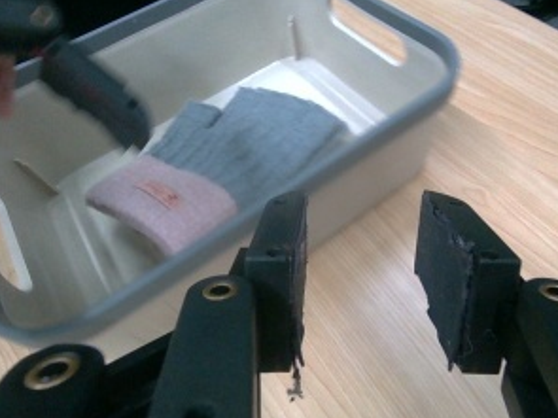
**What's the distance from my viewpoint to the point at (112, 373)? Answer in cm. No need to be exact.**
About 6cm.

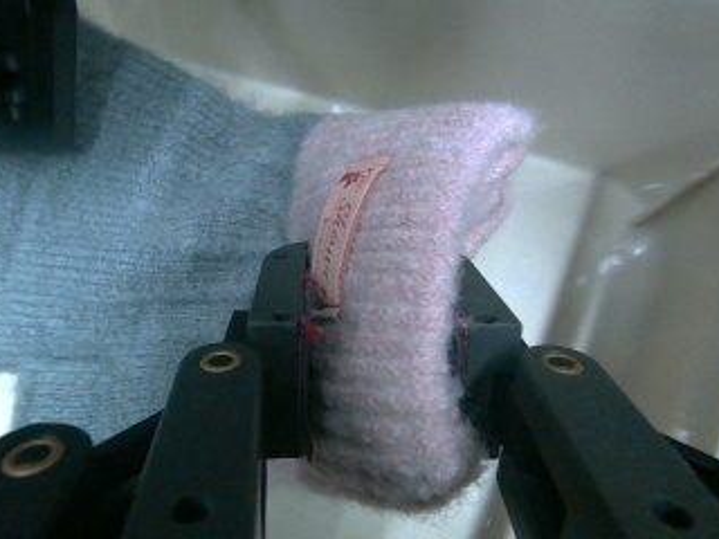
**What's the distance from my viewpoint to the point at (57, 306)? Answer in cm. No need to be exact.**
About 12cm.

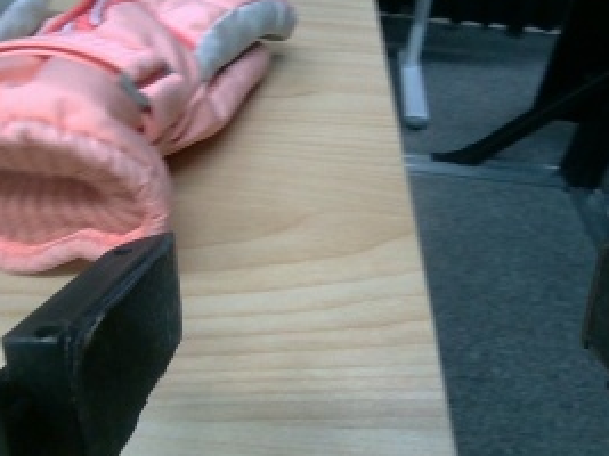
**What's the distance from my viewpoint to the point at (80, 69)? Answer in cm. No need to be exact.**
About 15cm.

